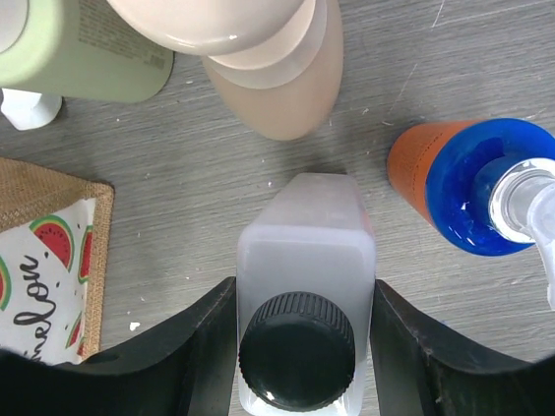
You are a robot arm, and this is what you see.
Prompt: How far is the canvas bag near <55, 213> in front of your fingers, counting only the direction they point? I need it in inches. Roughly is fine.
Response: 4 inches

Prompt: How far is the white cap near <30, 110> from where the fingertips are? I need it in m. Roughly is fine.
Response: 0.24 metres

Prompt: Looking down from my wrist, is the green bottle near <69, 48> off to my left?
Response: yep

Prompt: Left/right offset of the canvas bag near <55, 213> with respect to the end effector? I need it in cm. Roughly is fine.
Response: 16 centimetres to the left

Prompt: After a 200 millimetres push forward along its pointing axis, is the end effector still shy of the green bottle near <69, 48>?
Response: nope

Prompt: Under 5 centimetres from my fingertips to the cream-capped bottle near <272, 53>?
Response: nope

